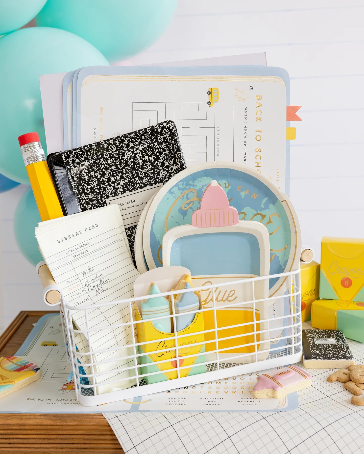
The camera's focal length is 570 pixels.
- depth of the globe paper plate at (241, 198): 78.9 cm
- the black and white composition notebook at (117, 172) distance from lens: 80.8 cm
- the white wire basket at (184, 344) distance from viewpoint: 72.8 cm
